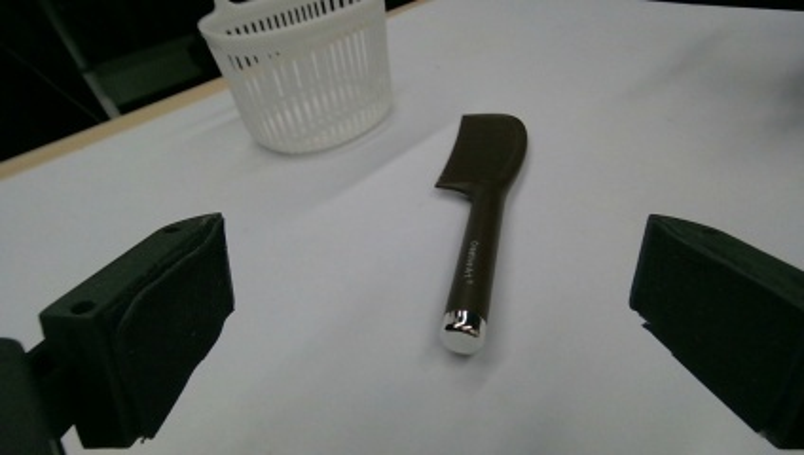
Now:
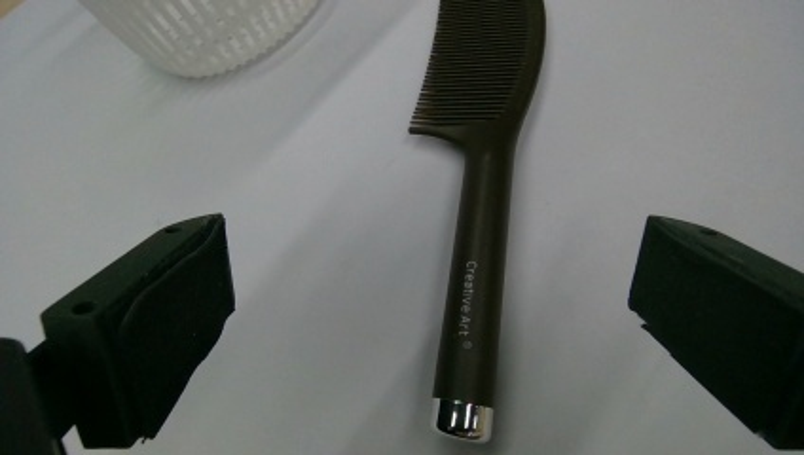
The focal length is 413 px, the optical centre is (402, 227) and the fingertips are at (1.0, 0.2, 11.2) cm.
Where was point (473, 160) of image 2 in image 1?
[476, 202]
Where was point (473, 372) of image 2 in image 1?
[473, 295]
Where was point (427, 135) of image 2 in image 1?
[447, 189]
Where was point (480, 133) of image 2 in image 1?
[482, 186]
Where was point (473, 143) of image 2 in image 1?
[477, 192]
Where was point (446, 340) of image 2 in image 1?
[455, 281]
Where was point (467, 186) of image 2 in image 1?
[471, 217]
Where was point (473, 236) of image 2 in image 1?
[476, 229]
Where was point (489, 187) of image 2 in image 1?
[487, 211]
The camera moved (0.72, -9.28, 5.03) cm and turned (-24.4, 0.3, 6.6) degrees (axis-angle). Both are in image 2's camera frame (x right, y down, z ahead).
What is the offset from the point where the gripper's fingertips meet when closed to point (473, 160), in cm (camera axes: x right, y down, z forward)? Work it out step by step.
Match in image 1: (476, 202)
Lens distortion: small
Corrected for the turn = (476, 202) rotated by (24.4, -0.3, -6.6) degrees = (469, -1)
Disparity in y = -1 − 160 = -161 px
Pixels from centre = -1 − 227 = -228 px
Depth = (focal length × move down − pixels from centre × move ahead) ÷ disparity = (413 × (-9.28) − (-228) × 5.03) ÷ (-161) = (-3832.64 − (-1146.84)) ÷ (-161) = -2685.8 ÷ (-161) = 16.7 cm
Right of the camera = (x − centre x) × depth ÷ focal length = (473 − 402) × 16.7 ÷ 413 = 2.9 cm
Down from the camera = (y − centre y) × depth ÷ focal length = (160 − 227) × 16.7 ÷ 413 = -2.7 cm
Offset = (right, down, depth) − fingertips = (2.9, -2.7, 16.7) − (1.0, 0.2, 11.2) = (1.9, -2.9, 5.5) cm
Between the fingers? no
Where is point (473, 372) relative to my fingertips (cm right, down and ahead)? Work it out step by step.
Match in image 1: (473, 295)
Lens distortion: small
Corrected for the turn = (473, 295) rotated by (24.4, -0.3, -6.6) degrees = (470, 107)
Disparity in y = 107 − 372 = -265 px
Pixels from centre = 107 − 227 = -120 px
Depth = (focal length × move down − pixels from centre × move ahead) ÷ disparity = (413 × (-9.28) − (-120) × 5.03) ÷ (-265) = (-3832.64 − (-603.6)) ÷ (-265) = -3229.04 ÷ (-265) = 12.2 cm
Right of the camera = (x − centre x) × depth ÷ focal length = (473 − 402) × 12.2 ÷ 413 = 2.1 cm
Down from the camera = (y − centre y) × depth ÷ focal length = (372 − 227) × 12.2 ÷ 413 = 4.3 cm
Offset = (right, down, depth) − fingertips = (2.1, 4.3, 12.2) − (1.0, 0.2, 11.2) = (1.1, 4.1, 1.0) cm
Between the fingers? no
